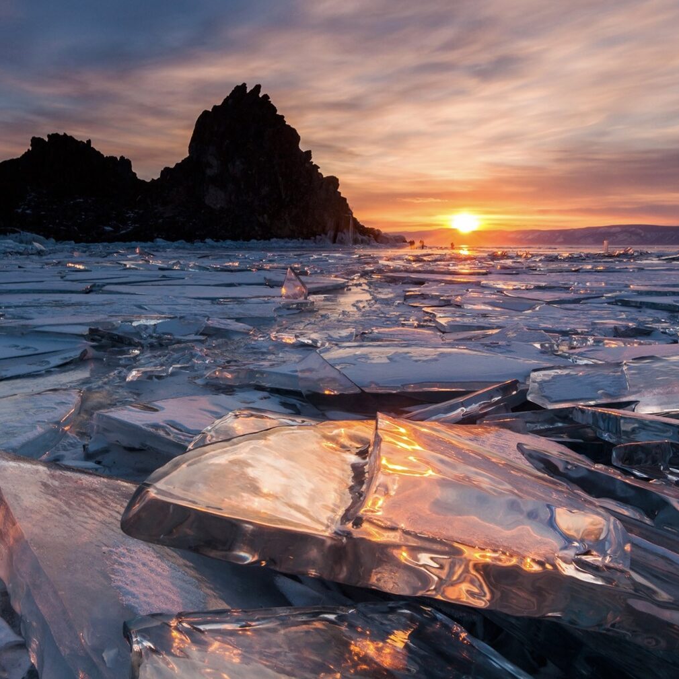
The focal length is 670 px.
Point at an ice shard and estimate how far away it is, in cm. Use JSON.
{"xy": [312, 644], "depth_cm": 79.3}
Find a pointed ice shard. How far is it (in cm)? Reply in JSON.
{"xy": [89, 566], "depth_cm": 91.3}
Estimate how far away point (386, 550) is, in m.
0.82
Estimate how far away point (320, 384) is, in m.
2.09
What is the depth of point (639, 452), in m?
1.38
